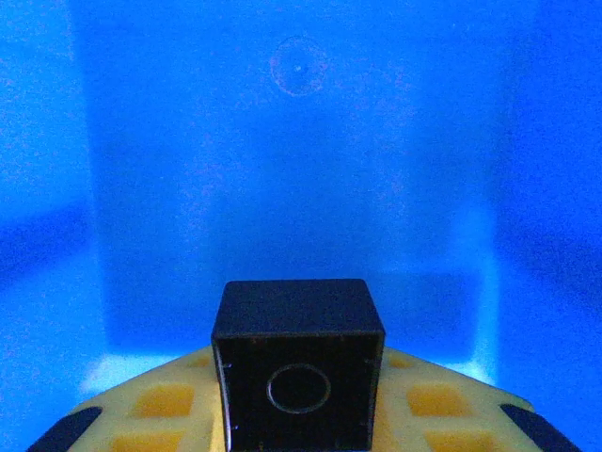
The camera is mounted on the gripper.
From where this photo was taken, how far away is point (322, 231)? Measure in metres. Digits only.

0.113

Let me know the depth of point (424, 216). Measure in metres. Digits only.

0.112

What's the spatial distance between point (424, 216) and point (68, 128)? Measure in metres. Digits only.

0.107

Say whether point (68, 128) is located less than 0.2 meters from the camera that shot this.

yes

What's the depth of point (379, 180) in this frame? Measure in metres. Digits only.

0.110

